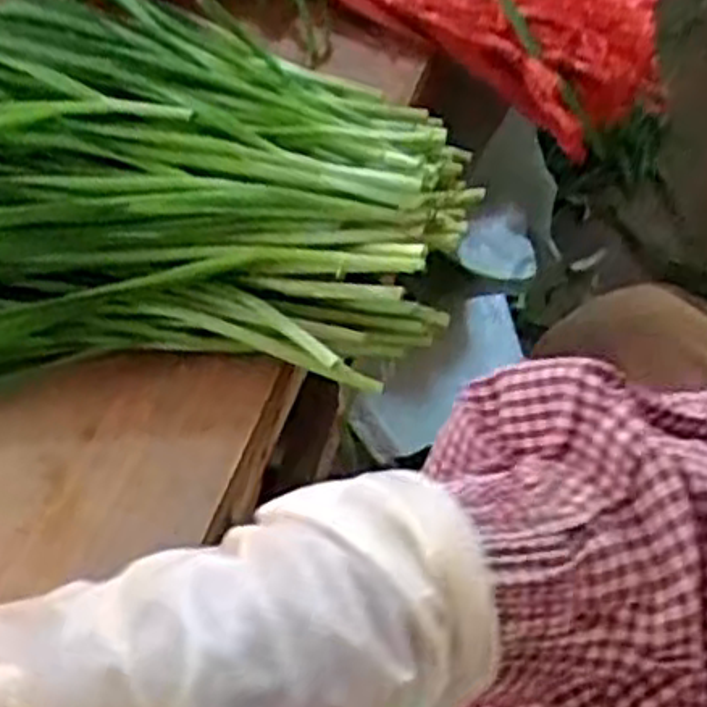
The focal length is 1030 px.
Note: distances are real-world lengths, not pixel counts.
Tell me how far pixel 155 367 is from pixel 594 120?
0.26 meters

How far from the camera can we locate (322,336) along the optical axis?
0.42 meters

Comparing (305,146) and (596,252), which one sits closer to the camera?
(305,146)

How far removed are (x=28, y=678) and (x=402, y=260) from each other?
24.5cm

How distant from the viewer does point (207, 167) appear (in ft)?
1.37

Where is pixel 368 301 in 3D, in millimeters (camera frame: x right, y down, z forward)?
(6, -21, 422)

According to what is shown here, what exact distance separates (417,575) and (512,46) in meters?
0.35

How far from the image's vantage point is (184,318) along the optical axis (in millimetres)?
430

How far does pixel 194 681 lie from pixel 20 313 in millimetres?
275

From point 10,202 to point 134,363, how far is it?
85 mm

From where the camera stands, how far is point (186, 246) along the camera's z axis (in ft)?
1.38

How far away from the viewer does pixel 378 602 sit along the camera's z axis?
21.3cm

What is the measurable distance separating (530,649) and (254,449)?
21.2 centimetres

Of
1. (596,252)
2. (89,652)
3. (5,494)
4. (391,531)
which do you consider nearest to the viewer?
(89,652)

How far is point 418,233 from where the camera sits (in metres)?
0.41

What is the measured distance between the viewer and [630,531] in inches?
9.82

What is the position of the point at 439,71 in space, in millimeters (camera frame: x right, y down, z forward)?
(45, -146, 536)

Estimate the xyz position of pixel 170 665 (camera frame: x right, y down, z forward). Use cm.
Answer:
(-3.4, 5.9, 19.3)

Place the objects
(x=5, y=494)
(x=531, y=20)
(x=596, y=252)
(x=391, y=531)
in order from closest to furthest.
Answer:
(x=391, y=531), (x=5, y=494), (x=531, y=20), (x=596, y=252)

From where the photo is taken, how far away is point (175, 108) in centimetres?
41.8

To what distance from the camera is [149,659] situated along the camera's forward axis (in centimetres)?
19.3

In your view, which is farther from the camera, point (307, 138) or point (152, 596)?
point (307, 138)
